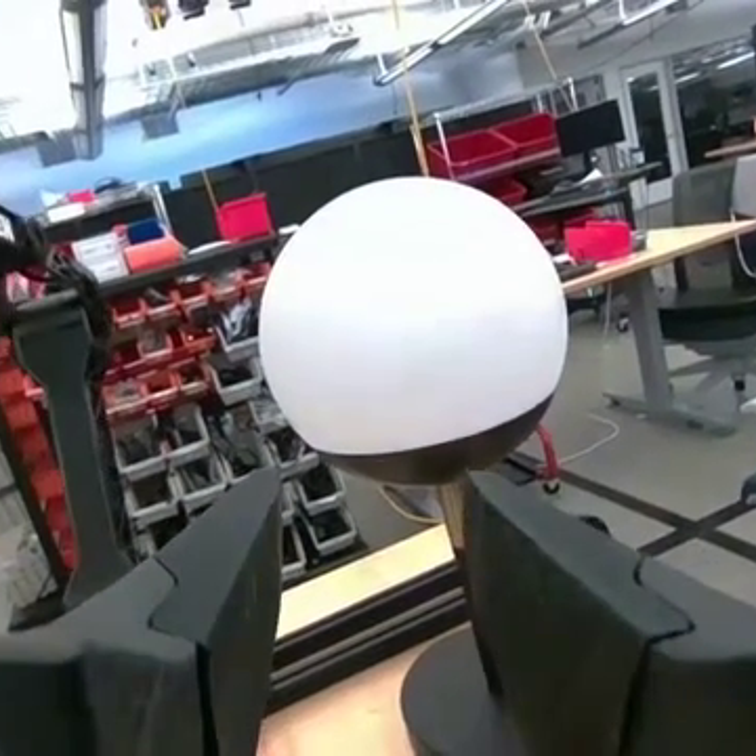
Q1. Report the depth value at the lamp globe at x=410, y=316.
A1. 38cm.

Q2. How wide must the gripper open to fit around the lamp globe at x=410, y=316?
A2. 19cm.

